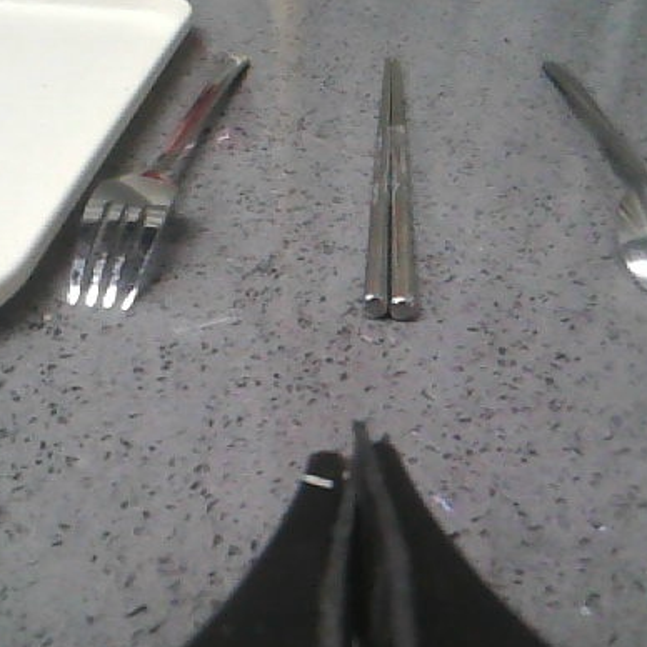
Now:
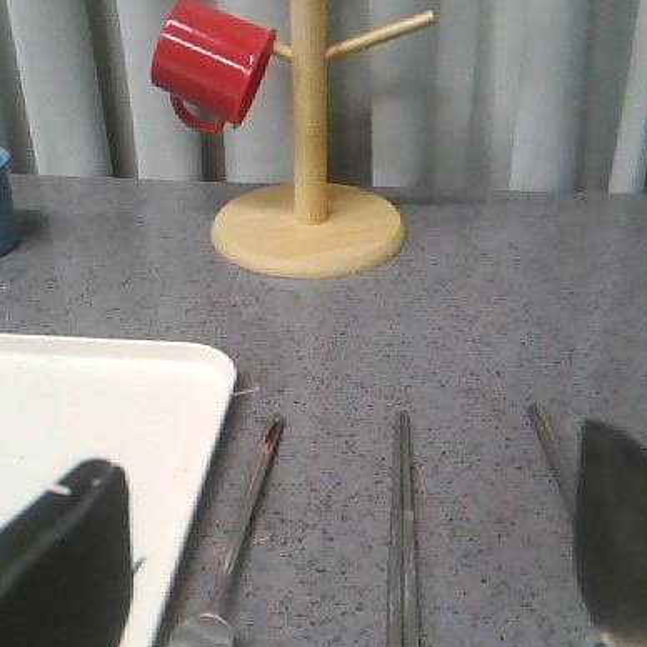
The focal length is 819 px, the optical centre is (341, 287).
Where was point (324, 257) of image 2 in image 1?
out of view
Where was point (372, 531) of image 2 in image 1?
[354, 145]
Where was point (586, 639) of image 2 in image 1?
[615, 231]
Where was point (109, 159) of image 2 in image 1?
out of view
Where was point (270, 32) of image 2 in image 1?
out of view
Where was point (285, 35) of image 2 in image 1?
out of view
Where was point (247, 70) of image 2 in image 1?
out of view
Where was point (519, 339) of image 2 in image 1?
[530, 17]
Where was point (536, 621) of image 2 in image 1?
[553, 217]
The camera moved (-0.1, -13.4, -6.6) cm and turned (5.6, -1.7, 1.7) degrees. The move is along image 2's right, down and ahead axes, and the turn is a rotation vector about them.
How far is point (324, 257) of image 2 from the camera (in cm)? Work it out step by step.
Same point in image 1: out of view, so can't triangulate
Estimated depth ≈ 57.8 cm
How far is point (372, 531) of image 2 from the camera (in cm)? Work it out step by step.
Same point in image 1: (354, 145)
Lens distortion: small
Corrected for the turn = (354, 145) rotated by (-5.6, 1.7, -1.7) degrees = (375, 226)
Disparity in y = 226 - 531 = -305 px
Pixels from centre = 226 - 287 = -61 px
Depth = (focal length · move down - pixels from centre · move ahead) / disparity = (819 · (-13.4) - (-61) · (-6.6)) / (-305) = (-10974.6 - 402.6) / (-305) = -11377.2 / (-305) = 37.3 cm
